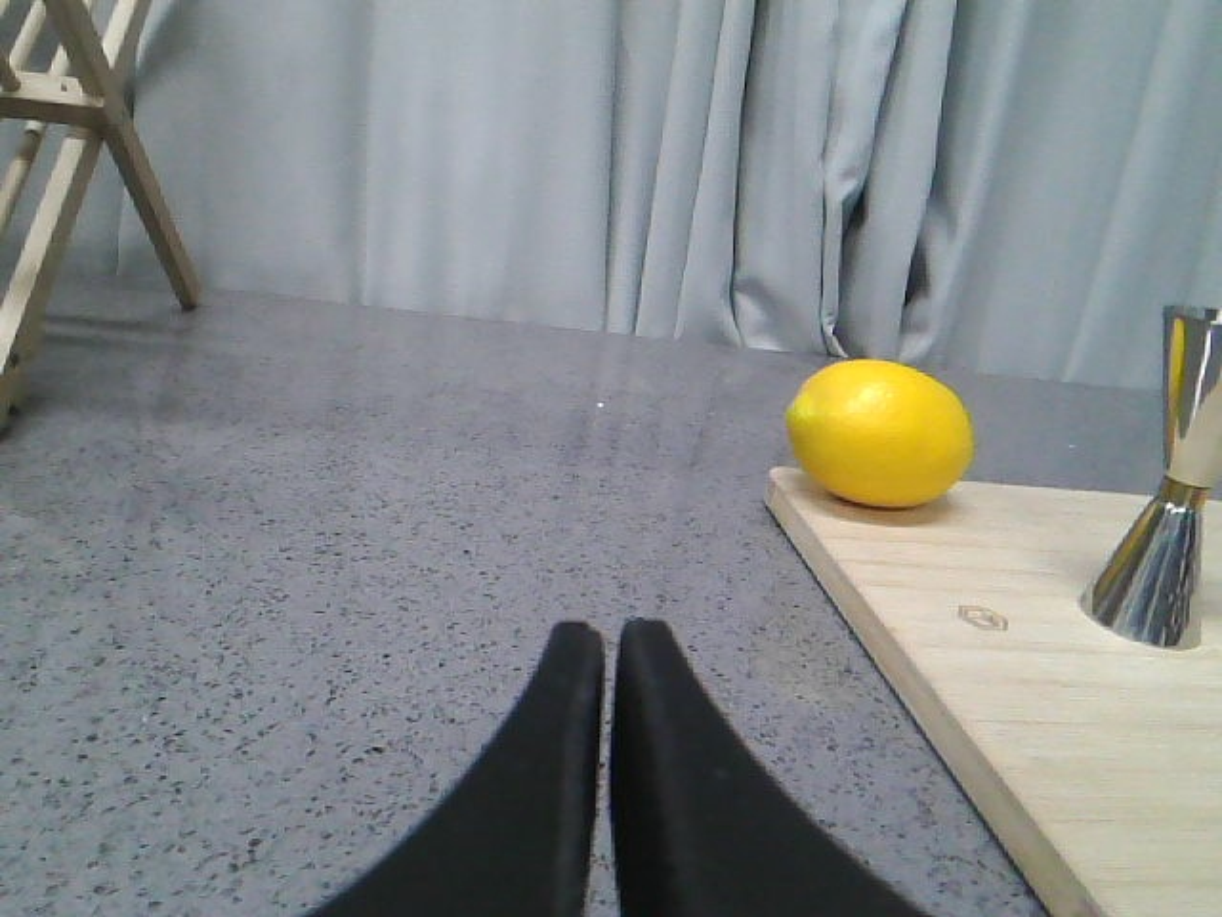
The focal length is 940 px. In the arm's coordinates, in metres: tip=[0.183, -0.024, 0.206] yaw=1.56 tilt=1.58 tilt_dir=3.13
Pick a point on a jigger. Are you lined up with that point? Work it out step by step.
Jigger: pixel (1169, 512)
Going straight down, the gripper lands: below the picture
Gap right in the picture ≈ 0.209 m
Gap up in the picture ≈ 0.203 m
Picture right, in the arm's axes = (cos(yaw), sin(yaw)) = (cos(1.56), sin(1.56)) = (0.011, 1.000)
Picture up, in the arm's axes = (-sin(yaw), cos(yaw)) = (-1.000, 0.011)
Move = gap right × picture right + gap up × picture up = 0.209 × (0.011, 1.000) + 0.203 × (-1.000, 0.011) = (-0.201, 0.211) m
Target = tip + move = (0.183, -0.024) + (-0.201, 0.211) = (-0.018, 0.187) m
Length of the move = √((-0.201)² + 0.211²) = 0.291 m
Lined up (within 0.02 m)? 0.291 ≥ 0.02, so no
